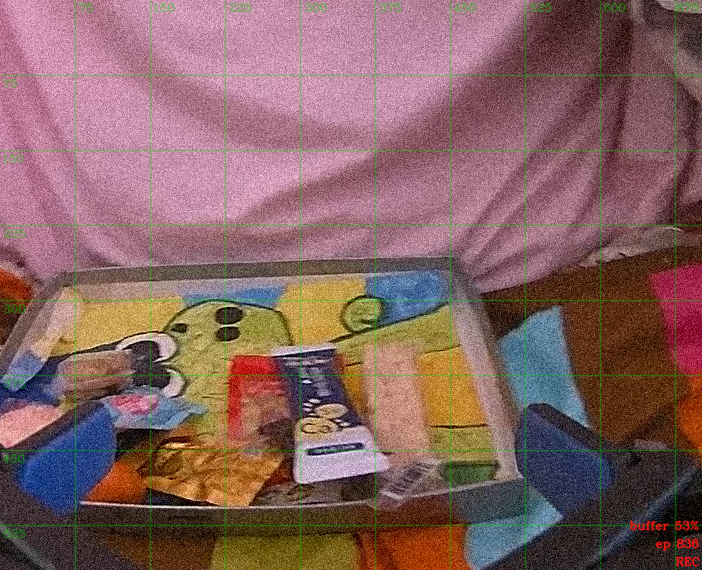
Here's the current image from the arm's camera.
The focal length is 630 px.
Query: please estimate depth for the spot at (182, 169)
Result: ~50.6 cm
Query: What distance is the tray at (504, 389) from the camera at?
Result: ~38.0 cm
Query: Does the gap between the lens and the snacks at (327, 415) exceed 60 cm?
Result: no
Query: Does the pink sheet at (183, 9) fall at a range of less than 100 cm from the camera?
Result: yes
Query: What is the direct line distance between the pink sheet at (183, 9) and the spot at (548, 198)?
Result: ~35.0 cm
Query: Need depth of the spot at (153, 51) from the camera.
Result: ~48.5 cm
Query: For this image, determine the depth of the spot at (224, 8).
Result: ~48.9 cm
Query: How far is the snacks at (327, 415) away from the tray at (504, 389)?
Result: ~11.5 cm
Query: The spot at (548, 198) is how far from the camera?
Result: ~51.4 cm
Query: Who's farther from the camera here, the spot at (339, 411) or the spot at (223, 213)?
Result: the spot at (223, 213)
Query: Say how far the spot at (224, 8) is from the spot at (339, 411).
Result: ~35.2 cm
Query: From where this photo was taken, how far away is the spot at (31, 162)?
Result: ~50.4 cm
